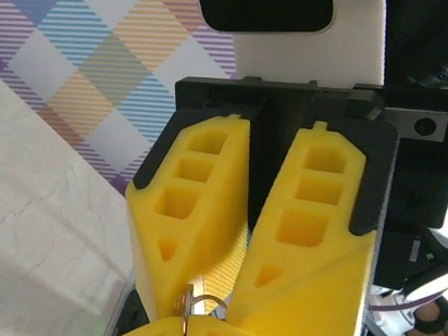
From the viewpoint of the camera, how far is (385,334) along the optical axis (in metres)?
1.273

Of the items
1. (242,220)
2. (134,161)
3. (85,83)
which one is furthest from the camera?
(134,161)

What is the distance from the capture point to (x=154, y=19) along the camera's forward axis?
2.096 feet

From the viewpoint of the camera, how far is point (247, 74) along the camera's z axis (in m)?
0.154

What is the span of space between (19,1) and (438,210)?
68.4 centimetres

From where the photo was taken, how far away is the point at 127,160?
74.6 centimetres

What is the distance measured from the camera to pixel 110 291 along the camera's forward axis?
1.823ft

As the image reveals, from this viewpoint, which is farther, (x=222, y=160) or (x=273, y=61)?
(x=273, y=61)

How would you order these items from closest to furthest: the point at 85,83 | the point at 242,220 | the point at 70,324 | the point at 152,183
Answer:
the point at 152,183, the point at 242,220, the point at 70,324, the point at 85,83

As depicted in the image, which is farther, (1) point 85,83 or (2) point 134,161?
(2) point 134,161

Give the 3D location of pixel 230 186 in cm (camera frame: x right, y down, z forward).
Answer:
(0.2, 0.5, 12.0)

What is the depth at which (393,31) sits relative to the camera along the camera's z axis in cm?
18.9

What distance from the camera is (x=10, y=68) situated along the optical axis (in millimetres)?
687

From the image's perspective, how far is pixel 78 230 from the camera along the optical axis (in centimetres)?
57.4

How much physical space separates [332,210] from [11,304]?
0.433m

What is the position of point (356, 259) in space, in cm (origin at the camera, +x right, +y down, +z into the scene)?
(2.7, 1.9, 9.1)

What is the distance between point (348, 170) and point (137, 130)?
0.639 meters

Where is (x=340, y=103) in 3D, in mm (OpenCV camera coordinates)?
(34, -19, 131)

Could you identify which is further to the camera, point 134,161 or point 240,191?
point 134,161

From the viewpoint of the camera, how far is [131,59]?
66.8cm

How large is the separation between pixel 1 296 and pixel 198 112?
1.295 feet

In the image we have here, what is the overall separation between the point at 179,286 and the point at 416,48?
0.151 m

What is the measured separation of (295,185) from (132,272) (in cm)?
54.8
